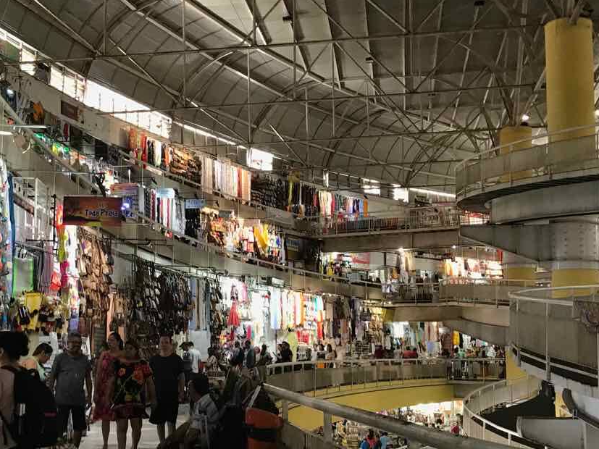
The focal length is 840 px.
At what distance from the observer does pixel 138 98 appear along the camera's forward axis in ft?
97.3

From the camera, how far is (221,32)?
29975 mm

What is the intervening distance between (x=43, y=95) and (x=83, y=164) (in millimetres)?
3251

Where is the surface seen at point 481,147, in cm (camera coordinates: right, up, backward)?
(1061, 450, -5056)

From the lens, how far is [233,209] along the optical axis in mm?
28982

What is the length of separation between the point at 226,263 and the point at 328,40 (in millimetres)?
6640

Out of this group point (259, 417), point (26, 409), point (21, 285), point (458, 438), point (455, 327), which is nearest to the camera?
point (458, 438)

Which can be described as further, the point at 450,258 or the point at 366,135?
the point at 450,258

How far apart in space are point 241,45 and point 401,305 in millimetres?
18266

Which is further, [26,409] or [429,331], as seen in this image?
[429,331]

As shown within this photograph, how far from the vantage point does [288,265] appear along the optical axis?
31248 mm

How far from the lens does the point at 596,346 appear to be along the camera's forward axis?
12525mm

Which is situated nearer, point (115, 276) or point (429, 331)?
point (115, 276)

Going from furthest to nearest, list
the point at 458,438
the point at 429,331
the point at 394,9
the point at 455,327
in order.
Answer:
the point at 429,331, the point at 455,327, the point at 394,9, the point at 458,438

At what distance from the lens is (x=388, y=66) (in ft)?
119

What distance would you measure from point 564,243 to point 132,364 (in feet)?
51.7

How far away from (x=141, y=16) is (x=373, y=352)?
1760cm

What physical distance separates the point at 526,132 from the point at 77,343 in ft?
78.2

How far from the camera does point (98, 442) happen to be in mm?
11970

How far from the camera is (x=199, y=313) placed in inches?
853

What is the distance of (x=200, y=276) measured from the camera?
72.9 ft

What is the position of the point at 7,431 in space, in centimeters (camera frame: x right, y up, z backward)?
(-187, -132, -520)

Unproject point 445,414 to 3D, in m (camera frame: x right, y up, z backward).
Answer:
(6.08, -8.01, -35.59)
